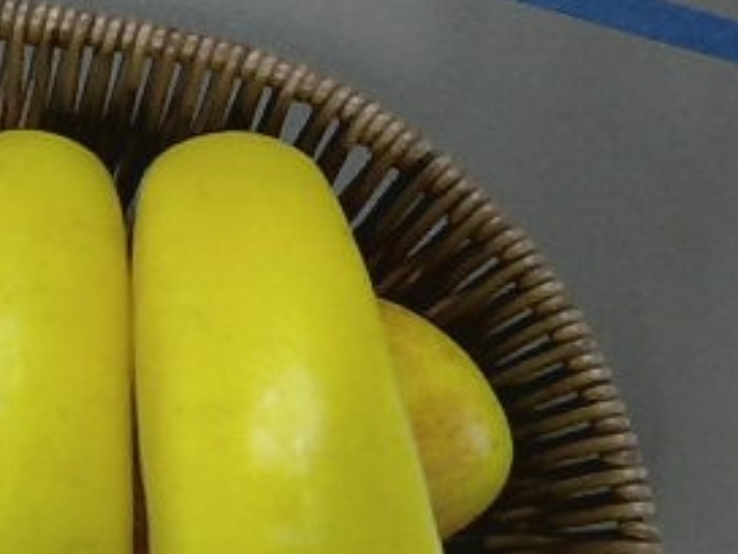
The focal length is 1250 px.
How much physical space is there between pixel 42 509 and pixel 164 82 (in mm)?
105

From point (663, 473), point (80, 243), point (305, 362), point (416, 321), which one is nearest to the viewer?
point (305, 362)

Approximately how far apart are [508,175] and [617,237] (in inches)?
1.13

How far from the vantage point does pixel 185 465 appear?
165 mm

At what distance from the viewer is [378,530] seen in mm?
162

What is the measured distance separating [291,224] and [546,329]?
0.271 ft

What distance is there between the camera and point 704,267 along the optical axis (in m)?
0.302

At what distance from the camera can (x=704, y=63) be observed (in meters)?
0.308

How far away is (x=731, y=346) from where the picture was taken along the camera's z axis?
0.986 ft

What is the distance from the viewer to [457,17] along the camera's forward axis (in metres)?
0.300

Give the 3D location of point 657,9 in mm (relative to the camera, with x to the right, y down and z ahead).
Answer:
(69, -64, 308)

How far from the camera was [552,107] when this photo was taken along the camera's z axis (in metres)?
0.301

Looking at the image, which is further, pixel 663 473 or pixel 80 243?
pixel 663 473

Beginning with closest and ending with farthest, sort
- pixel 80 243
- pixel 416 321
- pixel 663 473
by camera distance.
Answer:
pixel 80 243
pixel 416 321
pixel 663 473

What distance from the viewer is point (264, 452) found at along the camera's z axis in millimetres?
162

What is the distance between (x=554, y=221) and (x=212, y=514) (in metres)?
0.157

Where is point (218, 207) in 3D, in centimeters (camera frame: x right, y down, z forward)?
(-2.3, -1.0, 18.7)

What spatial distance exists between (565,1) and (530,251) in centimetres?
8.3

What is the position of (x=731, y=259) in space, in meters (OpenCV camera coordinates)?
(0.083, -0.004, 0.303)

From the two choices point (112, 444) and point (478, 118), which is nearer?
point (112, 444)

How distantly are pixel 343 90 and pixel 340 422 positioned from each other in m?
0.099

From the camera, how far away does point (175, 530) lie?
0.538 ft
